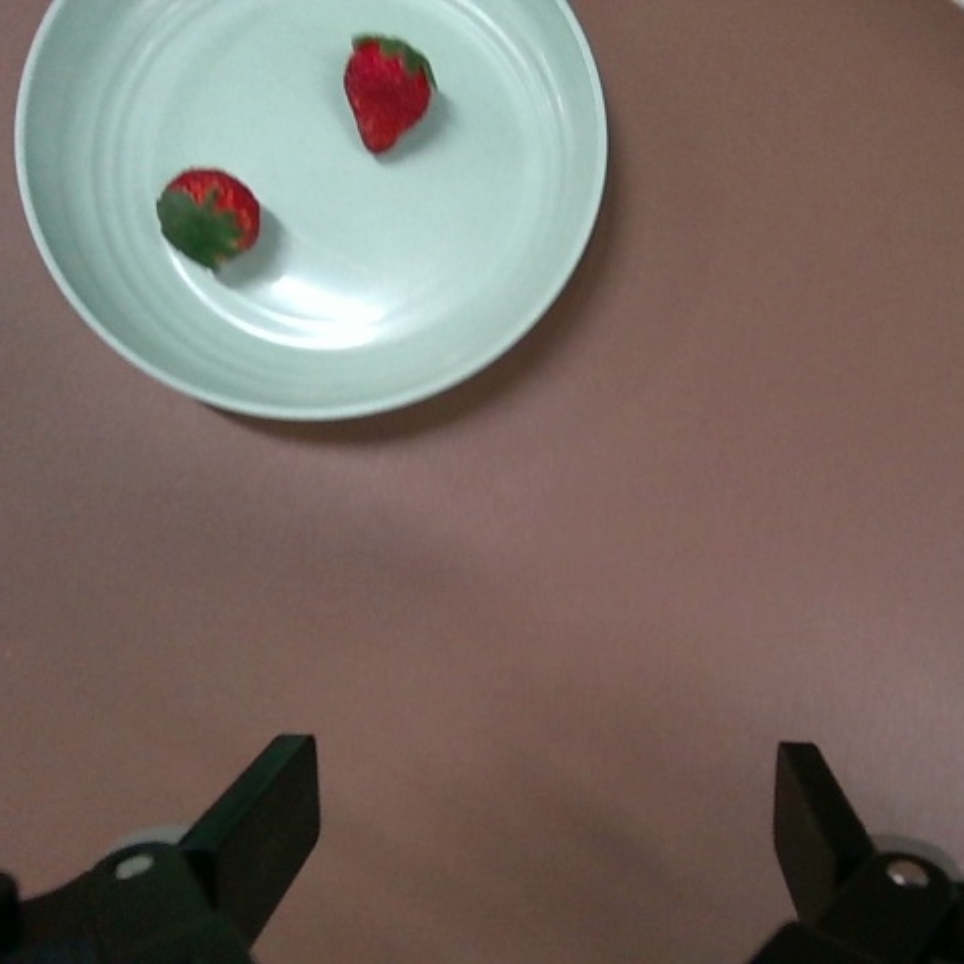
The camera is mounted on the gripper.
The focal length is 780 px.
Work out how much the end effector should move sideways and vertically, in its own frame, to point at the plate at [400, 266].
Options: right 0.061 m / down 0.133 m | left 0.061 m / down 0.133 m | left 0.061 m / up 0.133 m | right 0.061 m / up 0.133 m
left 0.061 m / up 0.133 m
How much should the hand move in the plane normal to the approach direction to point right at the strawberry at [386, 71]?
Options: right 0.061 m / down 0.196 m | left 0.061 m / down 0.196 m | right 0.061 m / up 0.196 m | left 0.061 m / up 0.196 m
left 0.061 m / up 0.196 m
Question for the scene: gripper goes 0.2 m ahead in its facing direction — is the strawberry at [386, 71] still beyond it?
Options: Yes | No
No
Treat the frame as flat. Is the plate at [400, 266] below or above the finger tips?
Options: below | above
above
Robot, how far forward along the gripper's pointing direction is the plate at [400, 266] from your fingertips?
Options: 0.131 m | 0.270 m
0.131 m
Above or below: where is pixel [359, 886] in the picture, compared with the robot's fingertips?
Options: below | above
below
